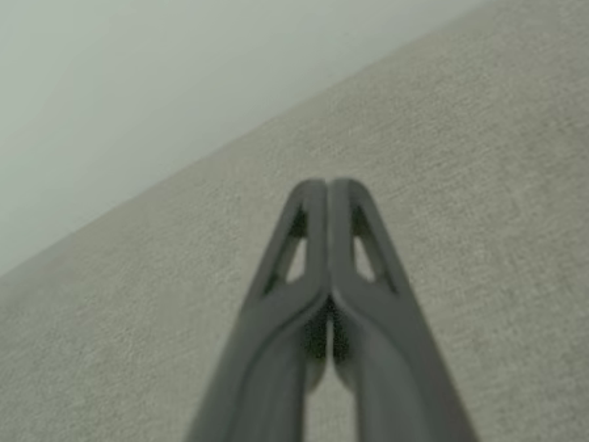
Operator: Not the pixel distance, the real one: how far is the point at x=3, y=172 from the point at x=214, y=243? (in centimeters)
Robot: It comes to 48.9 cm.
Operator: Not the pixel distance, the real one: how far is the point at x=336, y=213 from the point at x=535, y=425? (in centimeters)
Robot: It comes to 14.1 cm.
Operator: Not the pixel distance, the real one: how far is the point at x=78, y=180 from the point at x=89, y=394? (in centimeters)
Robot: It comes to 46.5 cm.
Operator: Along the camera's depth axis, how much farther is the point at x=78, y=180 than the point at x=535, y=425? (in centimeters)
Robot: Looks like 56.8 cm.
